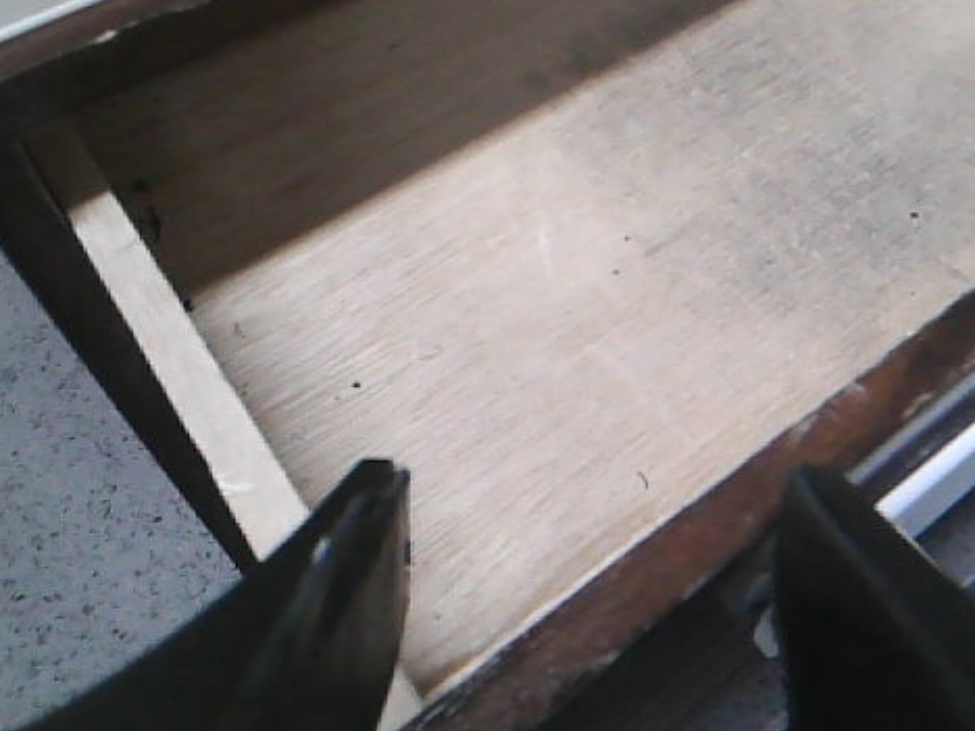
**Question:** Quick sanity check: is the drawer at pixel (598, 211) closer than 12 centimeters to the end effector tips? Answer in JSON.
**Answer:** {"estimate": false}

